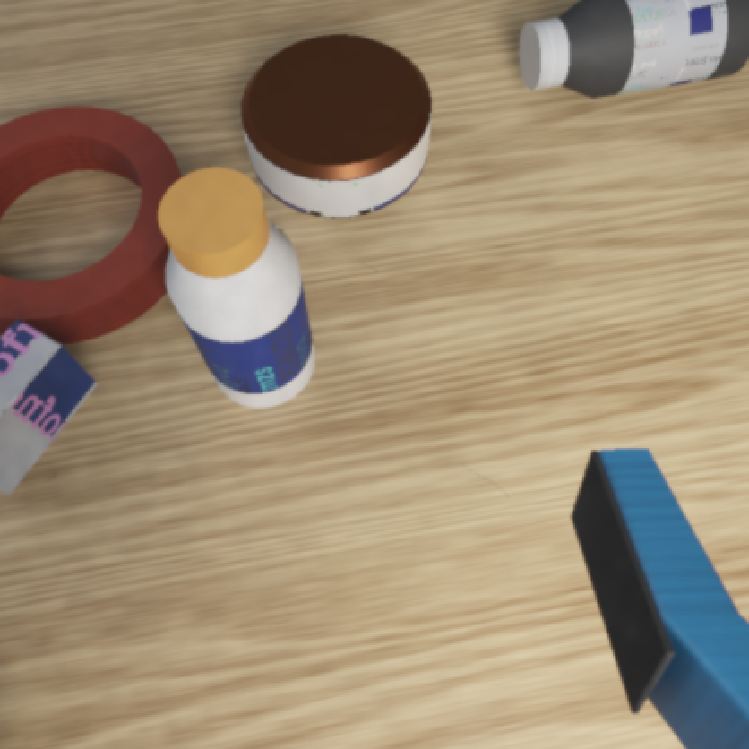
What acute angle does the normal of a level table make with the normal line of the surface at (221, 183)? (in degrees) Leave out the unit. 0
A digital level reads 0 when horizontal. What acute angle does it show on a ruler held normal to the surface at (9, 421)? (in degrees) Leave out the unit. 1
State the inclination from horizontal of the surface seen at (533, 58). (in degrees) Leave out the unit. 89
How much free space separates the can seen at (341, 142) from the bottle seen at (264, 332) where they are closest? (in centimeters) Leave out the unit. 5.0
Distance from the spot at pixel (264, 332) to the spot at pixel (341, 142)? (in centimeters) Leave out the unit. 10.9
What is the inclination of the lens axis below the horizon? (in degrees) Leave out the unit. 67
